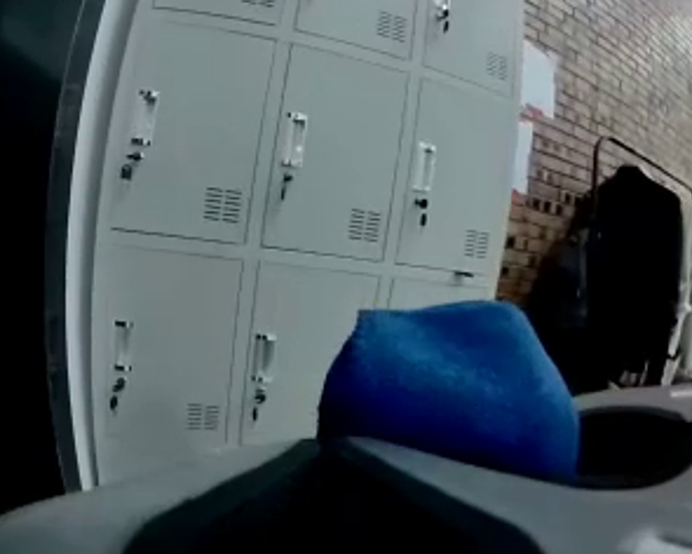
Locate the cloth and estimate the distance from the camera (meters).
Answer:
(453, 386), 0.101 meters

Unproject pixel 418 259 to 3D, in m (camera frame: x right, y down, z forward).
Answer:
(0.159, -0.038, 0.767)

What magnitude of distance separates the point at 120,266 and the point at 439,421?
67.8cm

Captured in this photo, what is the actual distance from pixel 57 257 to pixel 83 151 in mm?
219

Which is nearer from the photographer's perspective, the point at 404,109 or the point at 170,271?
the point at 170,271

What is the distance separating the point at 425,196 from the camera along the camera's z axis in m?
0.752

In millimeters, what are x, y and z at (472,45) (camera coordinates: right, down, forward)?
(308, -551, 738)

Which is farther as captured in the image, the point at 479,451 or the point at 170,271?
the point at 170,271

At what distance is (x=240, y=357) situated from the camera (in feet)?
2.250

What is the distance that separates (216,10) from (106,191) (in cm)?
41.9

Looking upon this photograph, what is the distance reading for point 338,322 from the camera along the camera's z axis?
0.735 meters

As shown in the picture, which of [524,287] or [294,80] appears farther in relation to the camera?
[524,287]

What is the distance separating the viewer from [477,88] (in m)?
0.755

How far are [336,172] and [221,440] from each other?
616mm

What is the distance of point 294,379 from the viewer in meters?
0.724

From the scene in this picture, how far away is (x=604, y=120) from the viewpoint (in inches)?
54.52

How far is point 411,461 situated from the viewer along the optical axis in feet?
0.288

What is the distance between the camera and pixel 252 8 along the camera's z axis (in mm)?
596
